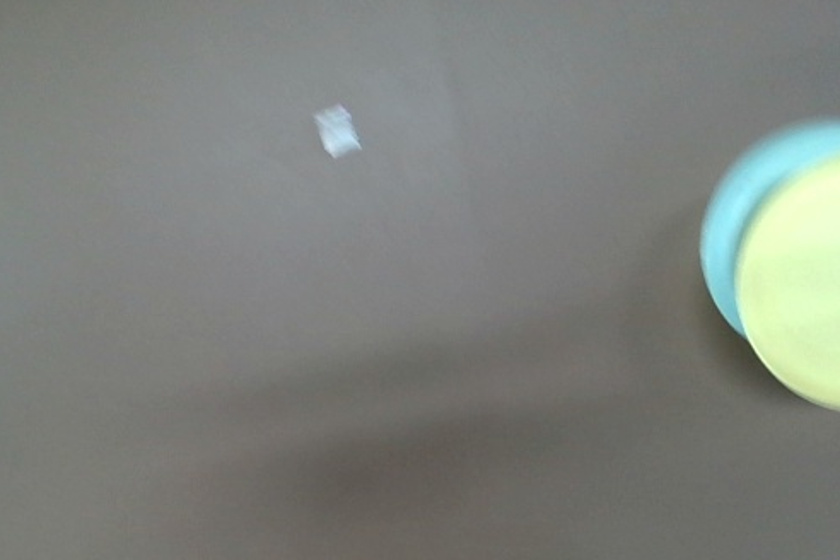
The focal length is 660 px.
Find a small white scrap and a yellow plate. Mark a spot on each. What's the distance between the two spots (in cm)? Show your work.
Small white scrap: at (337, 130), depth ≈ 50.7 cm
Yellow plate: at (828, 282), depth ≈ 41.3 cm
Gap in the image plane ≈ 33.7 cm
Depth gap = 50.7 - 41.3 = 9.4 cm
Total distance = √(gap in the image plane² + depth gap²) = √(33.7² + 9.4²) = 35.0 cm
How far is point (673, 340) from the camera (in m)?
0.533
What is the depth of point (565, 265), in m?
0.526
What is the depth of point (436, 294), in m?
0.536
